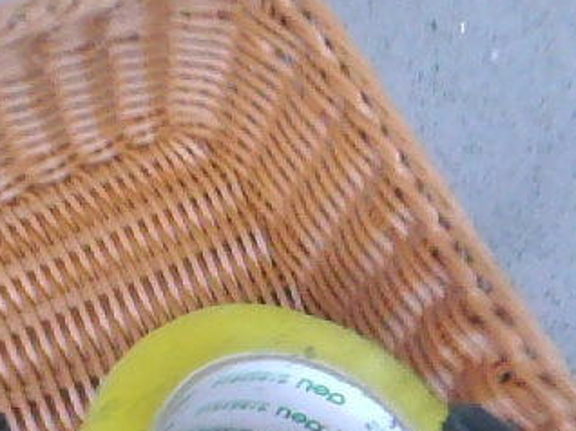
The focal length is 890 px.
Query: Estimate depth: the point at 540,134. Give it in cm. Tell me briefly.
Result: About 36.8cm.
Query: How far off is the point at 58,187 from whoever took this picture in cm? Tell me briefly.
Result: The depth is 31.1cm.
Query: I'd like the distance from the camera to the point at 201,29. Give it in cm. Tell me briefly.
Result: That's 30.0cm.
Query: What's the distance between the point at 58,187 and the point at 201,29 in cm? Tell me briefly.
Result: They're about 7.4cm apart.
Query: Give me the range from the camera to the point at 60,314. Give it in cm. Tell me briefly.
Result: About 29.0cm.
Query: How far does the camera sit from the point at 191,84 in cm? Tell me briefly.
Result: Roughly 31.2cm.
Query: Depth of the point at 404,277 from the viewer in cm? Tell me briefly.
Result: Its depth is about 27.5cm.
